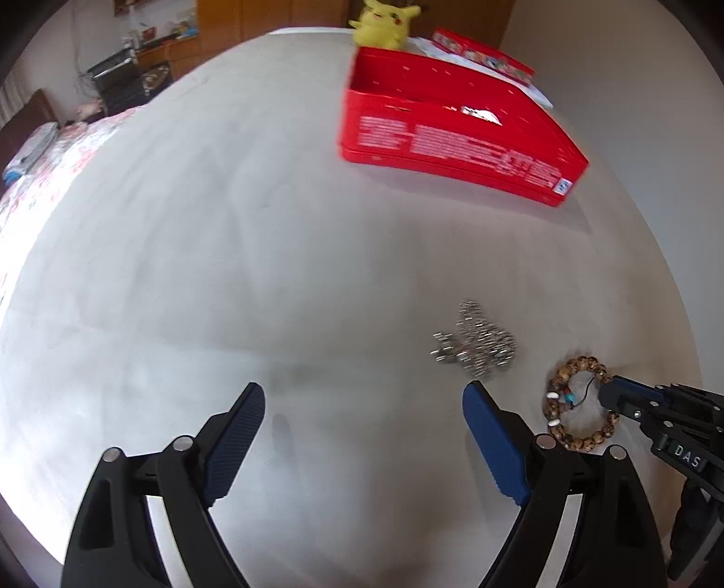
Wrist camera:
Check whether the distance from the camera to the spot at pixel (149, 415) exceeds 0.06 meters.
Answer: yes
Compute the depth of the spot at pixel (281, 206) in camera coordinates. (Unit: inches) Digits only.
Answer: 7.6
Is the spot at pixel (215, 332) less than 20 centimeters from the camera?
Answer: yes
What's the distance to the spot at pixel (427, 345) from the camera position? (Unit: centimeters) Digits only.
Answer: 15.4
